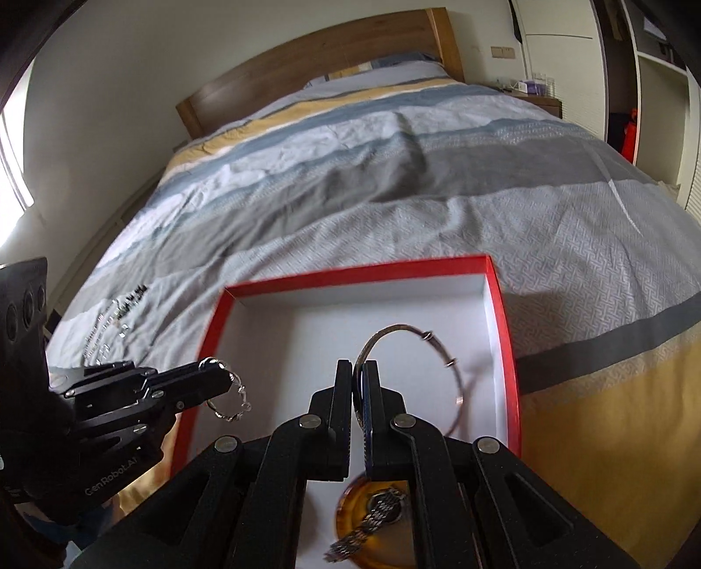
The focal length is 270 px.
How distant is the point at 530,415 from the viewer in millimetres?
118

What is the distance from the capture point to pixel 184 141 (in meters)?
1.48

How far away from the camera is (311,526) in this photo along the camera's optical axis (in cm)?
11.8

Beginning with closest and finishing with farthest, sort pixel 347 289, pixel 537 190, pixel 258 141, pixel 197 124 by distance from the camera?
pixel 347 289
pixel 537 190
pixel 258 141
pixel 197 124

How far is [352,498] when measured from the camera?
0.392 feet

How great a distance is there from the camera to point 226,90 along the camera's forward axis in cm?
120.4

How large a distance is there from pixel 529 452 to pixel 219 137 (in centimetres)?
164.6

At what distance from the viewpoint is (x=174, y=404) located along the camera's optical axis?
0.11 metres

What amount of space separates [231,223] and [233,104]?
156.6cm

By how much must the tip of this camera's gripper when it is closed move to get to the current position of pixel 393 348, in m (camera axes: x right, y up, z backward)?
(0.023, 0.004, -0.047)

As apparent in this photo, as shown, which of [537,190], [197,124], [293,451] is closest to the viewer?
[293,451]

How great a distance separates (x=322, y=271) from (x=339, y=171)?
0.843 ft

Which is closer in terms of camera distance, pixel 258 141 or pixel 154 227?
pixel 154 227

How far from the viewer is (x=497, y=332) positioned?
141 millimetres

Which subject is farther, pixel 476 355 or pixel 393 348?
pixel 393 348

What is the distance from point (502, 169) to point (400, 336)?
9.93 inches

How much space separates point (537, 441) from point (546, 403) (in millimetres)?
23

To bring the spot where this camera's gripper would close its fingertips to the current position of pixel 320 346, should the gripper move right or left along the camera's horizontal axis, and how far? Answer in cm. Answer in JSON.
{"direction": "left", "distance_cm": 2.8}

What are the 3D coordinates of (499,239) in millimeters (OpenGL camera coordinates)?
(119, 50, -200)

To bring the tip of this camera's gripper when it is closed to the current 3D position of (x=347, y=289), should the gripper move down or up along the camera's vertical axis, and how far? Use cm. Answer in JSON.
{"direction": "up", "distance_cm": 4.3}

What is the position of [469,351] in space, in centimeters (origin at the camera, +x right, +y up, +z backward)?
(7.0, -3.3, -15.7)

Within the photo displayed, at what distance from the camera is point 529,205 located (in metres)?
0.21

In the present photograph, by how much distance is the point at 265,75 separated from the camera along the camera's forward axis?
1157 mm

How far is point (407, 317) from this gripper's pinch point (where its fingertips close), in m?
0.07

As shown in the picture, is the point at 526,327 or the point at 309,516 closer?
the point at 309,516

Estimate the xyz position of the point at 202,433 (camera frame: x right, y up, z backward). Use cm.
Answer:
(-11.5, -10.0, -15.9)

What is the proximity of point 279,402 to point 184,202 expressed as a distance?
2.459 feet
